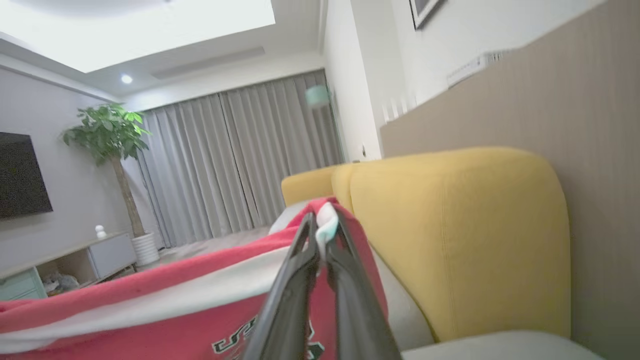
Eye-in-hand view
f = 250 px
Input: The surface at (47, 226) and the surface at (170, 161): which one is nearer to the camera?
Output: the surface at (47, 226)
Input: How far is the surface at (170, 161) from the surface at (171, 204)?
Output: 0.62 m
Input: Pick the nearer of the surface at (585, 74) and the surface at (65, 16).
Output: the surface at (585, 74)
